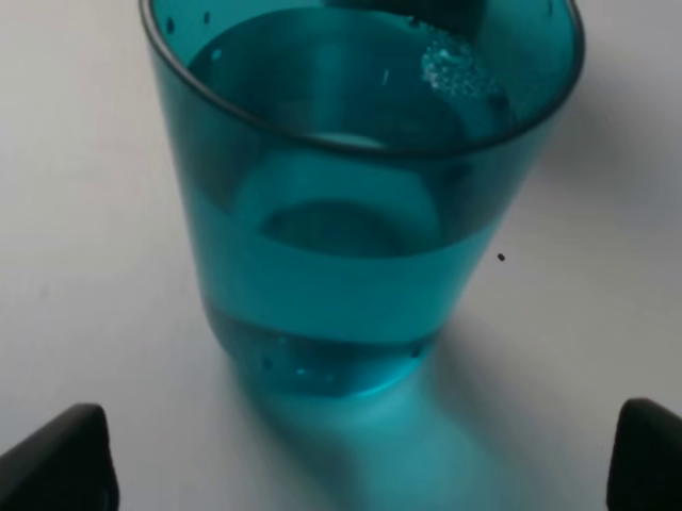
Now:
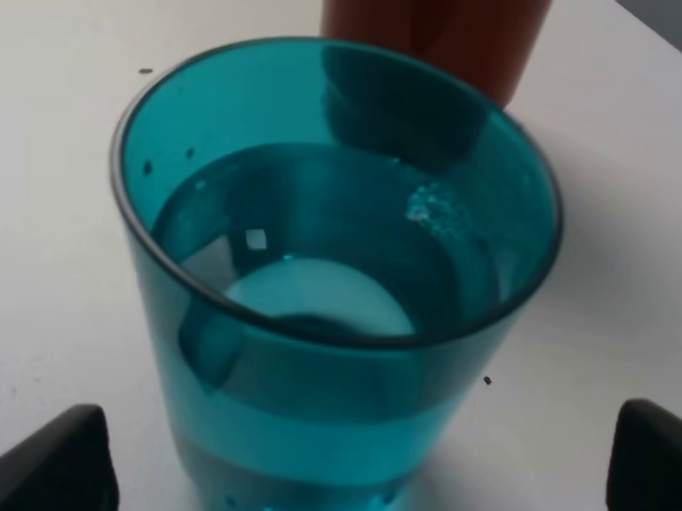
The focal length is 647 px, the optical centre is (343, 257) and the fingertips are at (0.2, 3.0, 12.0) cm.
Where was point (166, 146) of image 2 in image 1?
[184, 6]
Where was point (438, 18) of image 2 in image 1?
out of view
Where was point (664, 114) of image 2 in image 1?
out of view
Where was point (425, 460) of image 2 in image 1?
[447, 323]
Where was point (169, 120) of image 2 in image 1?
out of view
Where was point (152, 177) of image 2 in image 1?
[176, 36]
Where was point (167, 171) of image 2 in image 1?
[188, 34]
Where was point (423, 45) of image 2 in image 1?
out of view
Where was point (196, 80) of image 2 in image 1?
out of view
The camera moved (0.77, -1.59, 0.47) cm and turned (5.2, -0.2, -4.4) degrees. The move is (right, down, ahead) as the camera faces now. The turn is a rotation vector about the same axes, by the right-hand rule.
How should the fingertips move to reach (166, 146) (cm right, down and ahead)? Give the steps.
In image 1: (184, 6)
Lens distortion: small
Corrected for the turn = (184, 6) rotated by (-5.2, 0.2, 4.4) degrees = (208, 61)
Shift in y = 61 − 146 = -85 px
Pixels from centre = 61 − 257 = -196 px
Depth = (focal length × move down − pixels from centre × move ahead) ÷ shift = (647 × (-1.59) − (-196) × 0.47) ÷ (-85) = (-1028.73 − (-92.12)) ÷ (-85) = -936.61 ÷ (-85) = 11.0 cm
Right of the camera = (x − centre x) × depth ÷ focal length = (166 − 343) × 11.0 ÷ 647 = -3.0 cm
Down from the camera = (y − centre y) × depth ÷ focal length = (146 − 257) × 11.0 ÷ 647 = -1.9 cm
Offset = (right, down, depth) − fingertips = (-3.0, -1.9, 11.0) − (0.2, 3.0, 12.0) = (-3.2, -4.9, -1.0) cm
Between the fingers? no
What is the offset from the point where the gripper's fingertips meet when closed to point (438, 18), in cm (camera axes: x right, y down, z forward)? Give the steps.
In image 1: out of view, so can't triangulate
Depth by eye ≈ 19.8 cm
Right of the camera = (x − centre x) × depth ÷ focal length = (438 − 343) × 19.8 ÷ 647 = 2.9 cm
Down from the camera = (y − centre y) × depth ÷ focal length = (18 − 257) × 19.8 ÷ 647 = -7.3 cm
Offset = (right, down, depth) − fingertips = (2.9, -7.3, 19.8) − (0.2, 3.0, 12.0) = (2.7, -10.3, 7.8) cm
Between the fingers? no
